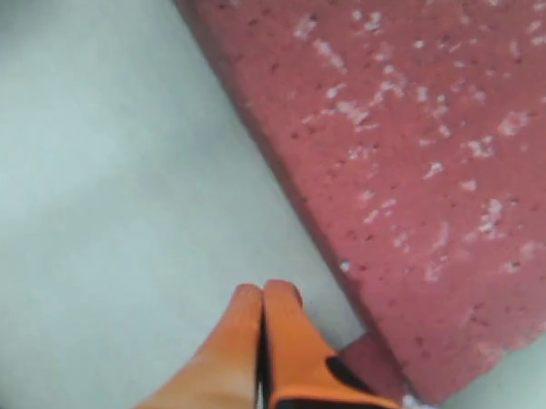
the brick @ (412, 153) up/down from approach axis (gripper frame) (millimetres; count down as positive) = -44
